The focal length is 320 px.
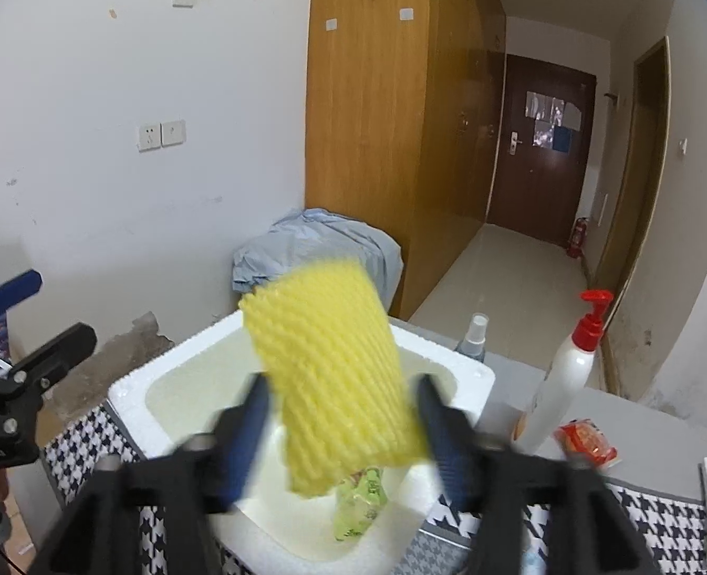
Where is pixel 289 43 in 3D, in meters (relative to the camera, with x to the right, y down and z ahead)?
(-0.275, -1.094, 1.116)

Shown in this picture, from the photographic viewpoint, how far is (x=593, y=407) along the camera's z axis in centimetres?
34.1

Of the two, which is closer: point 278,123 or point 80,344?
point 80,344

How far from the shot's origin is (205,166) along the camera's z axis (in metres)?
1.05

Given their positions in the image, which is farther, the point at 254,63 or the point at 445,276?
the point at 445,276

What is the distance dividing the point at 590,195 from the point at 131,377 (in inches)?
154.36

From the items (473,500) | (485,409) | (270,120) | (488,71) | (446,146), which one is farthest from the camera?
(488,71)

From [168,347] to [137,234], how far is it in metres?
0.48

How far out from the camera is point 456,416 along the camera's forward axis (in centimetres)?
8.9

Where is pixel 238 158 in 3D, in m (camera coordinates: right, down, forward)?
(-0.459, -0.523, 1.164)

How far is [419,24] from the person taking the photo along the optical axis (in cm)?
94.5

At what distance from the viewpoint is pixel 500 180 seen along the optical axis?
326.7 cm

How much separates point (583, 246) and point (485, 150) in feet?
5.07

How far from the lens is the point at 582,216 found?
2.88m

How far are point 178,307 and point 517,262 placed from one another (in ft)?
8.83

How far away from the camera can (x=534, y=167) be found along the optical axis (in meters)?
2.99

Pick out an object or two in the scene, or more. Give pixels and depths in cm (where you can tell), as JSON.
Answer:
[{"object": "spray bottle", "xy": [474, 339], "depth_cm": 30.6}, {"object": "yellow foam net sleeve", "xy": [337, 381]}, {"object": "pump bottle", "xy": [573, 365], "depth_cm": 22.9}, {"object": "red packet", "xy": [586, 441], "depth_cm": 27.2}, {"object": "white foam box", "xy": [174, 376], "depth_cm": 17.4}]

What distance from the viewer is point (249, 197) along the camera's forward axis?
129.1cm
